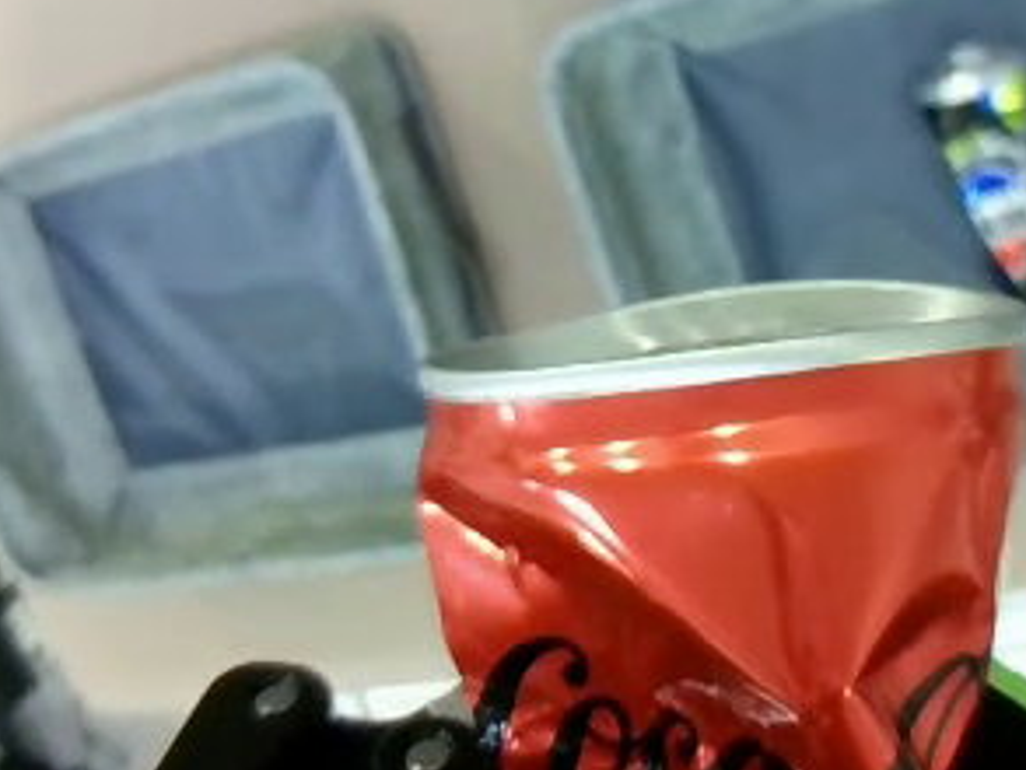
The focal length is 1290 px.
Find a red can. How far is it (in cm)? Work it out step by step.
Position in the image: (716, 512)
Endpoints: (453, 649), (989, 649)
Size in the image = 989 - 453 = 536 px
Physical size ≈ 4.6 cm
Distance from the camera = focal length · physical size / size in the image = 1290 · 4.6 / 536 = 11.1 cm
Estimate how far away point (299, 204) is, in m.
0.596
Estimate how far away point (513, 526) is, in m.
0.105
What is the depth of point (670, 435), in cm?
10.3
